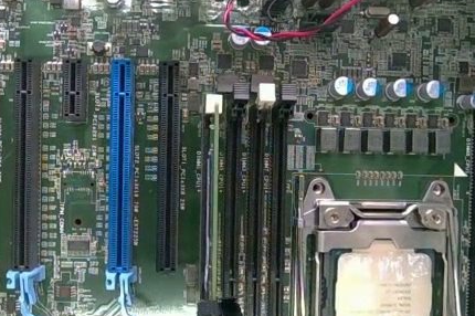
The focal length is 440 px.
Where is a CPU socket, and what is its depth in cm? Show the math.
Pixel: (376, 274)
Opposite edges: (294, 280), (458, 285)
Apparent size = sqrt((458 - 294)^2 + (285 - 280)^2) = 164 px
Physical size: about 7.6 cm
Distance from the camera = focal length * physical size / apparent size = 440 * 7.6 / 164 = 20.4 cm
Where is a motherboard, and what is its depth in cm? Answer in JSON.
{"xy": [106, 161], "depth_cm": 19.2}
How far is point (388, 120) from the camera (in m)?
0.20
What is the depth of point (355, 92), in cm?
19.6
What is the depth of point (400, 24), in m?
0.20
